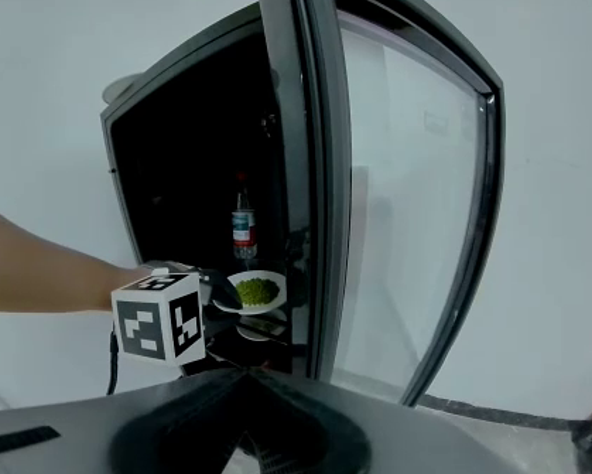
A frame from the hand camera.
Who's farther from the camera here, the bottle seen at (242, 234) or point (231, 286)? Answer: the bottle seen at (242, 234)
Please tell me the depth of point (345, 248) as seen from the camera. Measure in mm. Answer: ~137 millimeters
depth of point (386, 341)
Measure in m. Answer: ~0.509 meters
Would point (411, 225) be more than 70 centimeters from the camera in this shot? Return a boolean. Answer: false
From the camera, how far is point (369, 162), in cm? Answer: ~43.5 centimeters
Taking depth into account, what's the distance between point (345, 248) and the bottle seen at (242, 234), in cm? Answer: ~42.1 centimeters
